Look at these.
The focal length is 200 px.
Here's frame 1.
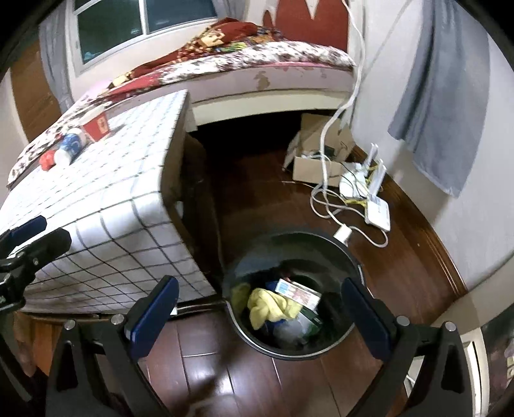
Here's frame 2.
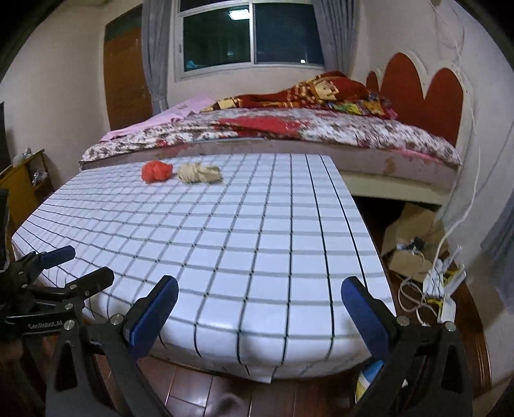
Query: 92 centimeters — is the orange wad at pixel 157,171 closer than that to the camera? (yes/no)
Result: Yes
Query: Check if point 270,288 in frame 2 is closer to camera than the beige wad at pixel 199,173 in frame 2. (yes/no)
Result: Yes
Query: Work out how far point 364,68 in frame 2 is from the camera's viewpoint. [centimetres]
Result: 132.8
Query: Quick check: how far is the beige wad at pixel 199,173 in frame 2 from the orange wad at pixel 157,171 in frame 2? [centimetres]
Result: 12.8
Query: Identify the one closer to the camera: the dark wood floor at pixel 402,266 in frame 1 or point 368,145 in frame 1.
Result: dark wood floor at pixel 402,266 in frame 1
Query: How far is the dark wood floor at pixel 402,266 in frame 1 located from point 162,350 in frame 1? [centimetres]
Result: 80.1
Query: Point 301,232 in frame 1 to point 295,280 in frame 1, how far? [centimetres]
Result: 18.9
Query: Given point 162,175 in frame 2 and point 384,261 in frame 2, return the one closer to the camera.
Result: point 162,175 in frame 2
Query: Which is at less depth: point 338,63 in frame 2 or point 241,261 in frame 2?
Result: point 241,261 in frame 2
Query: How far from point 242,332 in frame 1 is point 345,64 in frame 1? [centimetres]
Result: 95.2
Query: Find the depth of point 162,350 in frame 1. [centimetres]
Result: 42.2
